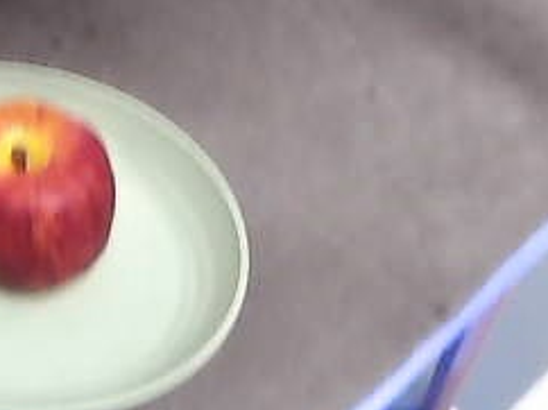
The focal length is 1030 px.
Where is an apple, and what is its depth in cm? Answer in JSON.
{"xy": [26, 166], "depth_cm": 40.8}
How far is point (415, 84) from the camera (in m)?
0.611
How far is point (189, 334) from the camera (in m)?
0.448
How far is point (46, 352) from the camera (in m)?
0.430
